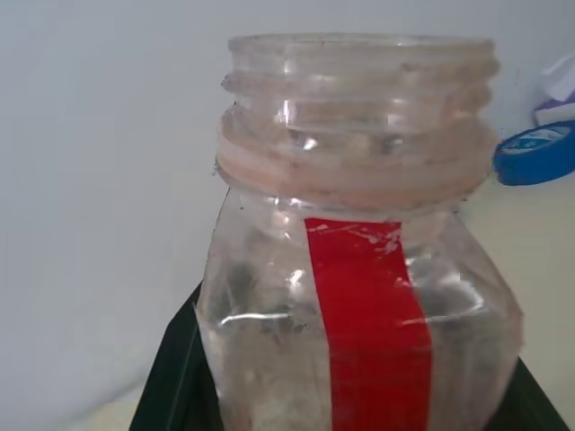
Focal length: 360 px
What's the length of the vector from the spot at pixel (535, 117) to the spot at pixel (153, 388) (centimeters)? Return JSON.
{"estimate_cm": 69.2}
How far is the spot at pixel (519, 137) located from the spot at pixel (185, 355) (centimeters)? Return JSON.
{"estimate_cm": 62.7}
Distance from camera: which is greater, the spot at pixel (519, 137) or the spot at pixel (174, 338)? Return JSON.
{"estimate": "spot at pixel (519, 137)"}
Compute the depth of the spot at pixel (185, 355) in camera coordinates. Measure in centimeters. Return JSON.
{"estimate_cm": 6.4}
